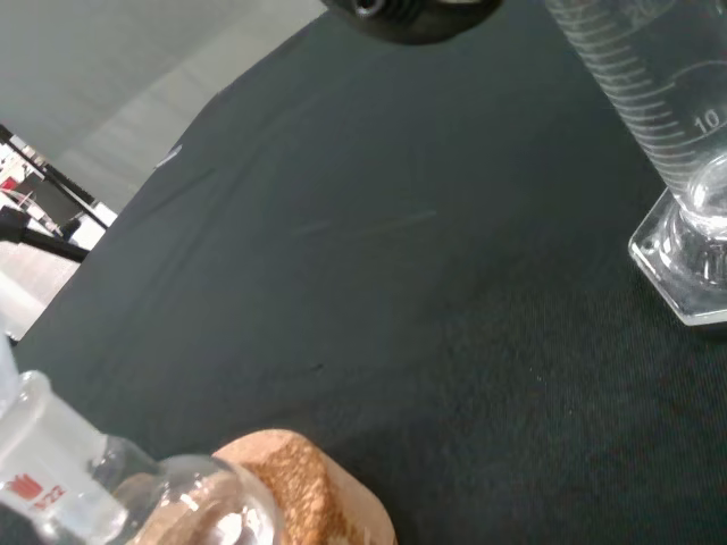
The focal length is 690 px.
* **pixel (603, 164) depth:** 239 millimeters
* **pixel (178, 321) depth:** 407 millimeters
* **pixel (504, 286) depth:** 227 millimeters
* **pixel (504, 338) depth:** 209 millimeters
